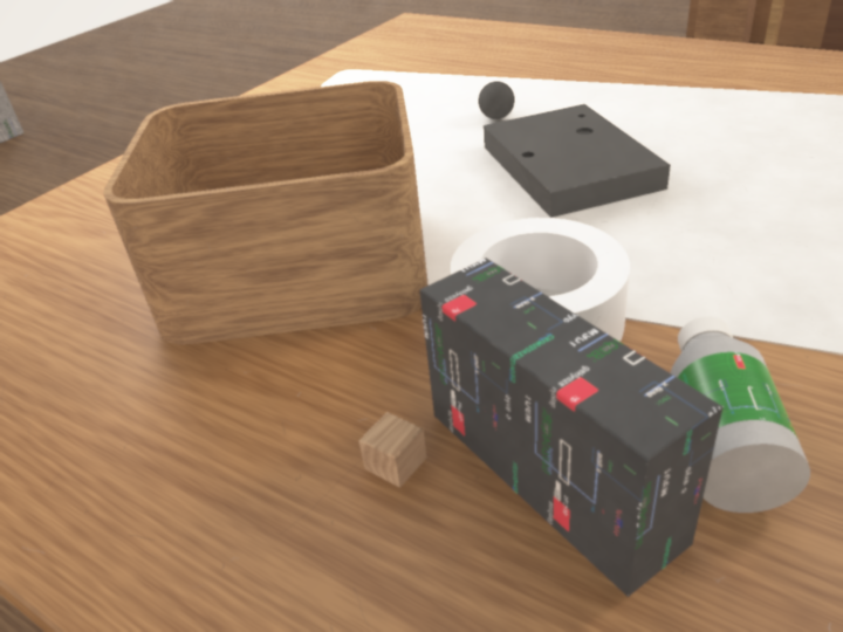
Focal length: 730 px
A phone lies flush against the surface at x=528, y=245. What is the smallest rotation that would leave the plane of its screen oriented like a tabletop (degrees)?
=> 90
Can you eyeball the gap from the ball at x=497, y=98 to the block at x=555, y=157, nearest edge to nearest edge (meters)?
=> 0.04
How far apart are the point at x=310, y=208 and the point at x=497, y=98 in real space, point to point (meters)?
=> 0.36
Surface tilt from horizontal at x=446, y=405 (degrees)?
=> 90
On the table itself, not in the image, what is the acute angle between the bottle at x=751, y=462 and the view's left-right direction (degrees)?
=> 85
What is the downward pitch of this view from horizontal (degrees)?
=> 37
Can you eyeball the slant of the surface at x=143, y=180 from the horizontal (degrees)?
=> 90
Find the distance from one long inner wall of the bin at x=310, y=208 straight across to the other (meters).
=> 0.16
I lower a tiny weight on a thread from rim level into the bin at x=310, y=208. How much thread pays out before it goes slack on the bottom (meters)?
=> 0.11
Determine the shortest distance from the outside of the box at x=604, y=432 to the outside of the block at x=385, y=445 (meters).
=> 0.02
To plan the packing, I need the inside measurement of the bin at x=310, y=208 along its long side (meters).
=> 0.19
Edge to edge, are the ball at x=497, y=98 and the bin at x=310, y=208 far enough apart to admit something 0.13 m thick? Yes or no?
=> yes
